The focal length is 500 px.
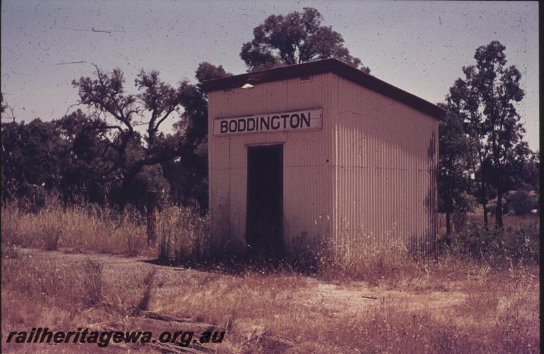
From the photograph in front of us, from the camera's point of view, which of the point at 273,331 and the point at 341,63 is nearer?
the point at 273,331

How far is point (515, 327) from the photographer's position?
5461mm

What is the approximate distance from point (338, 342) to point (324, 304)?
64.0 inches

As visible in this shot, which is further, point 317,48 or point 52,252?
point 317,48

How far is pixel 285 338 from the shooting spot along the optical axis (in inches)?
215

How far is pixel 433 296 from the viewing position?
760 centimetres

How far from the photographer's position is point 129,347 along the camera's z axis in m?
5.46

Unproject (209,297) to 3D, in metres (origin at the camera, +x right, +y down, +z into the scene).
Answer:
(-0.88, 1.70, 6.99)

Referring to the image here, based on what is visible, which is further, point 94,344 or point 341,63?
point 341,63

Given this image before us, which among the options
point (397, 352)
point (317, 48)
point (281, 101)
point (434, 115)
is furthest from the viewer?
point (317, 48)

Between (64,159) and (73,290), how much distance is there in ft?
63.8

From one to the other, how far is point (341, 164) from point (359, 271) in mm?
2263

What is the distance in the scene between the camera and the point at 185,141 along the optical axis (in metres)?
24.5

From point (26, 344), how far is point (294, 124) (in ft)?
21.9

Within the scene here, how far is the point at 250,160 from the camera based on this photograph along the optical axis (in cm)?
1127

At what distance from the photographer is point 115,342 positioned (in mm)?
5582

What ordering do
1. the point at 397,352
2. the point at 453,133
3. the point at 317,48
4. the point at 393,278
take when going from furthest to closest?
the point at 317,48 → the point at 453,133 → the point at 393,278 → the point at 397,352

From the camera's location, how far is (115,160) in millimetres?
28984

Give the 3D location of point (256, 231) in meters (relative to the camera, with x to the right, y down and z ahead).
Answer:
(-0.36, 1.22, 11.24)

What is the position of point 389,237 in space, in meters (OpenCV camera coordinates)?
(2.65, 1.35, 11.15)

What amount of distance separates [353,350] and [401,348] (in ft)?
1.57

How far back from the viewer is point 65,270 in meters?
8.09

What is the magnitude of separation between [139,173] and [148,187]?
3.24 feet
